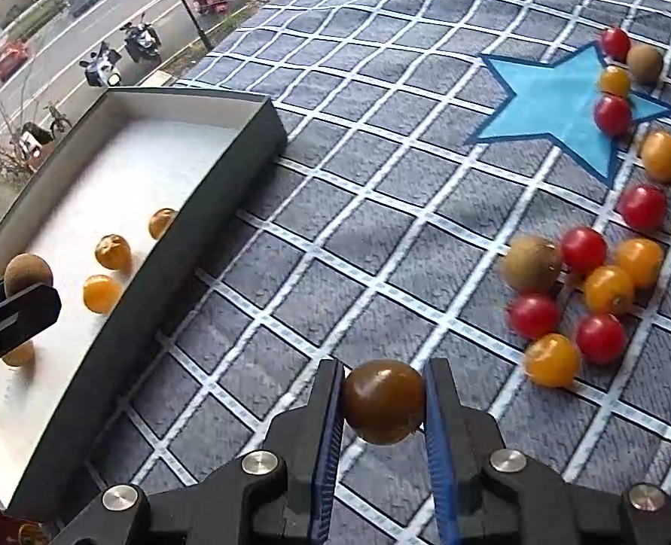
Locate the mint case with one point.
No mint case visible.
Point to the tray.
(211, 196)
Point to a dark brown-orange tomato.
(385, 401)
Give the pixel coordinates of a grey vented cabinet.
Not in this picture.
